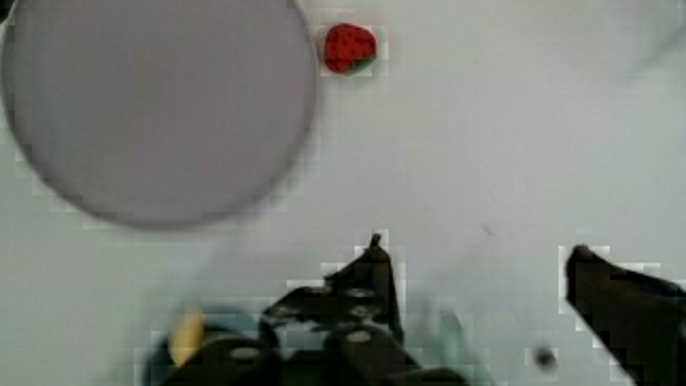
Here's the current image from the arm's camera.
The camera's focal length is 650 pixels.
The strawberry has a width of 4.3 cm.
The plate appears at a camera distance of 52.0 cm.
